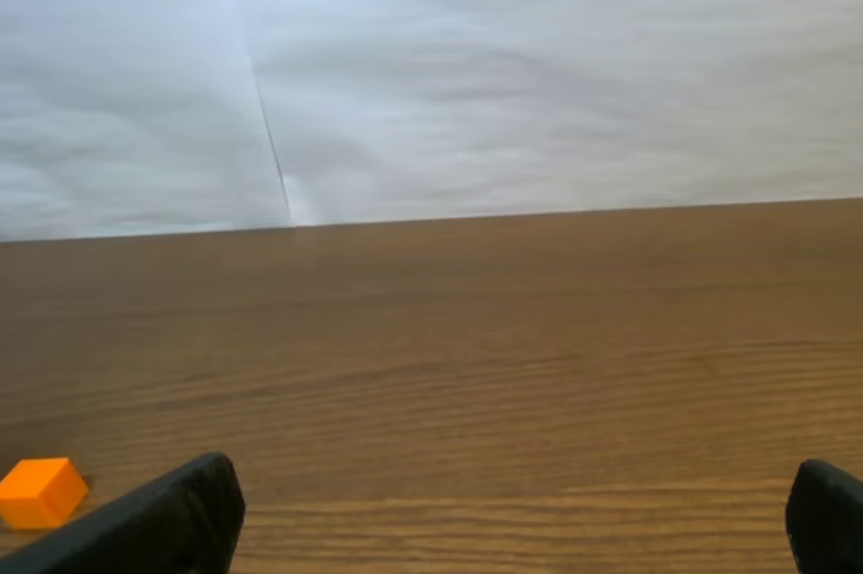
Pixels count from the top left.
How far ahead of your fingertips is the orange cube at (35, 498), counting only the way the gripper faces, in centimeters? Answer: 13.7
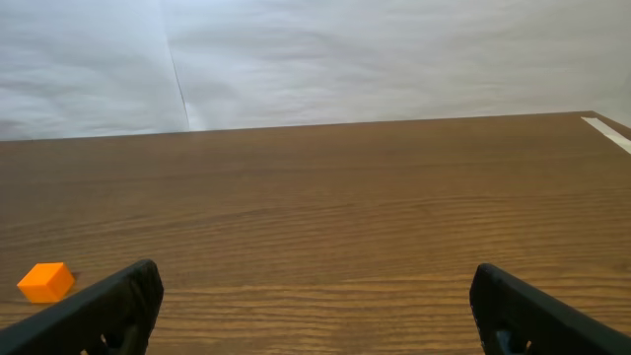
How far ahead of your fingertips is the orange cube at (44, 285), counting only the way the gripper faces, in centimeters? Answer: 13.7
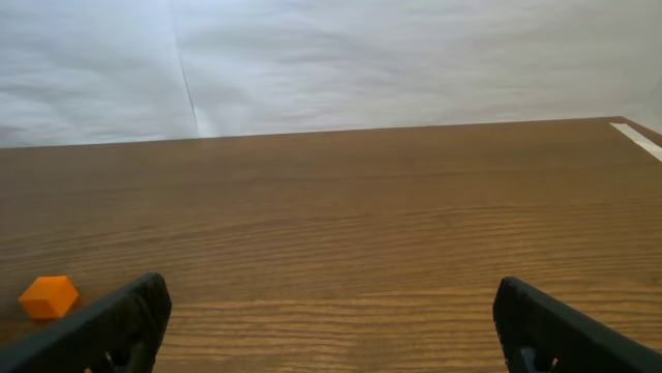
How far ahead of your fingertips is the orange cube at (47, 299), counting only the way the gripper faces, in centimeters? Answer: 13.8
